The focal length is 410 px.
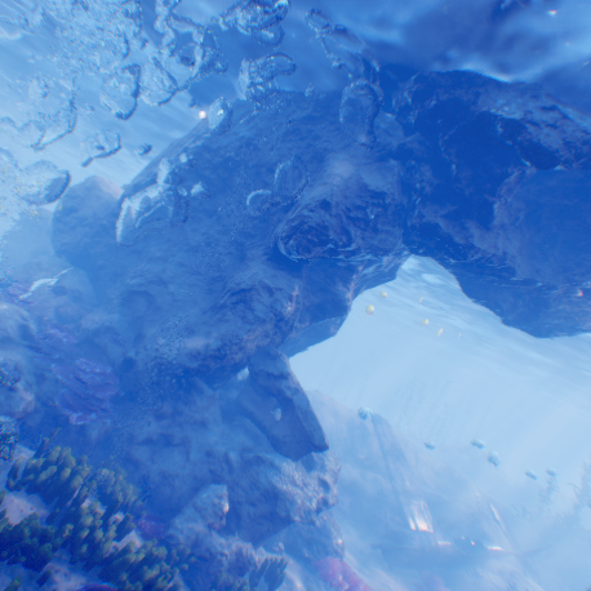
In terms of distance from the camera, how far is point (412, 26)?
7992mm

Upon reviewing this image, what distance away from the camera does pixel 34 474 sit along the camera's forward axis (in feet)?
25.0

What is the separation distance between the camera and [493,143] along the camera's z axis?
883 centimetres

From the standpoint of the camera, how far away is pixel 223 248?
13.1m

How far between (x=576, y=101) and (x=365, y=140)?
4678 millimetres

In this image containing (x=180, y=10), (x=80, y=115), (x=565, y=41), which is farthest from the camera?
(x=80, y=115)

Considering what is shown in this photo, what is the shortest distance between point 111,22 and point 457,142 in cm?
1145

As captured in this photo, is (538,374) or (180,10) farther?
(538,374)

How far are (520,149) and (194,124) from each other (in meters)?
14.3

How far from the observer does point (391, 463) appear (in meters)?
22.0

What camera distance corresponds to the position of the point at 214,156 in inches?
516

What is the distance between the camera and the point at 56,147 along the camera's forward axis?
137 ft

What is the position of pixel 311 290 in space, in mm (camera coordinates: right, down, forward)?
(465, -188, 12897)

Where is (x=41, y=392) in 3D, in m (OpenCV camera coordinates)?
(-6.65, 2.51, 10.59)

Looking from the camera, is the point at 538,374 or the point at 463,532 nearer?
the point at 463,532

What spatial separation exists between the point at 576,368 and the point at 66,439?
3566 cm

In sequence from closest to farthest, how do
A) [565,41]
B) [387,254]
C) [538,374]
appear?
[565,41]
[387,254]
[538,374]

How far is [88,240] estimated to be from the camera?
15.4 meters

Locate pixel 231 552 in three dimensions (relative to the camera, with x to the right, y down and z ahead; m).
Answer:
(-1.46, 5.69, 9.48)

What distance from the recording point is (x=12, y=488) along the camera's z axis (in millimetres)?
7430

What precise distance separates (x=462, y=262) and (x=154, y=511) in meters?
10.2

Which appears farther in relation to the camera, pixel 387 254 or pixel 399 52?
pixel 387 254

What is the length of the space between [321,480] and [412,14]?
11995mm
